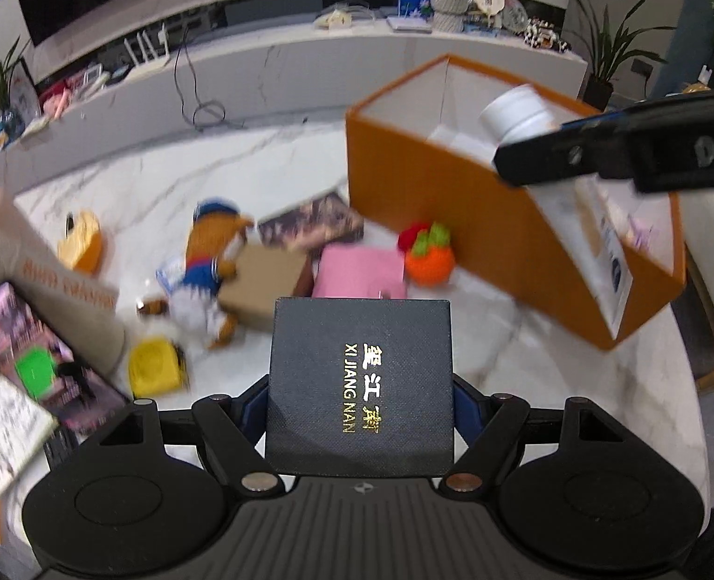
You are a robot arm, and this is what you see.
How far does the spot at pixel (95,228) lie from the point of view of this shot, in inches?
Estimated at 13.1 in.
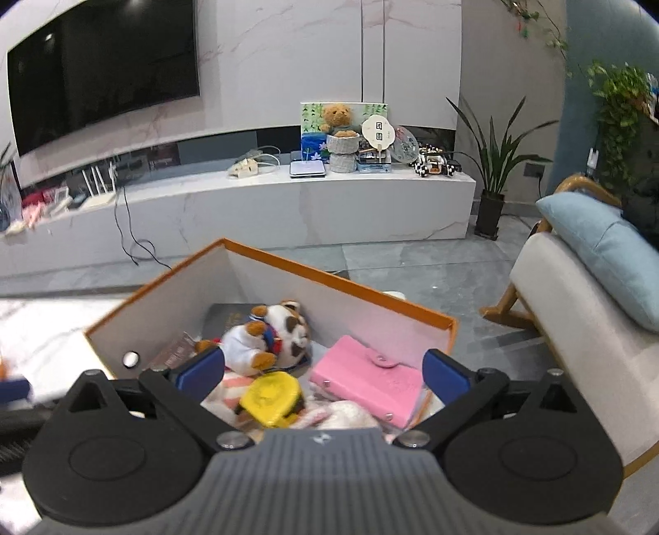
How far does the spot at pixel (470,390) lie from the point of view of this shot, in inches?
Estimated at 3.0 in.
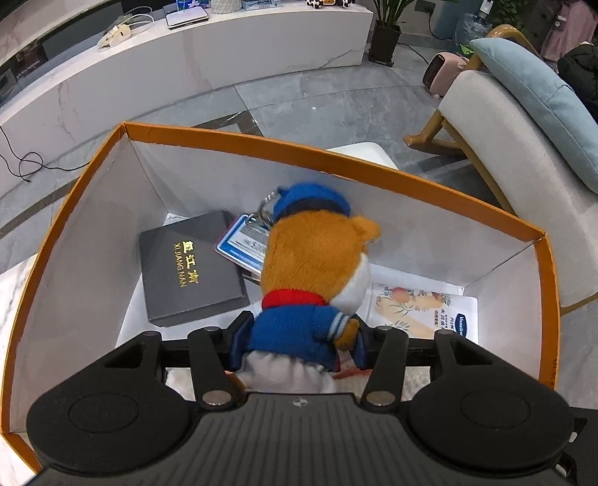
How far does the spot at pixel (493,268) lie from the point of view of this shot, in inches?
Estimated at 7.2 in.
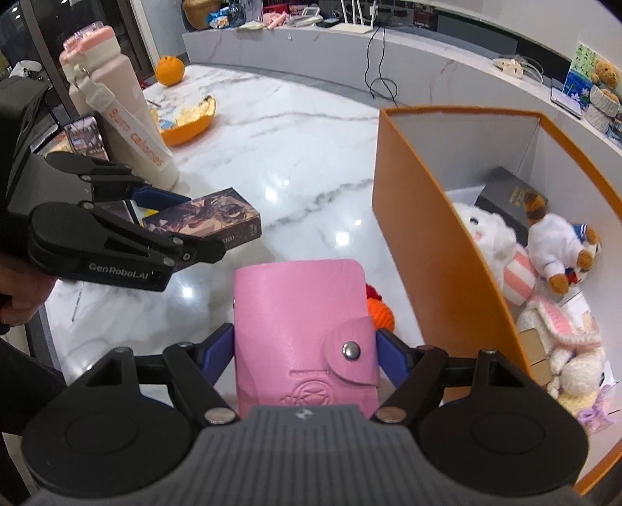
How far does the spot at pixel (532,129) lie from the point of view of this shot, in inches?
Estimated at 8.9 in.
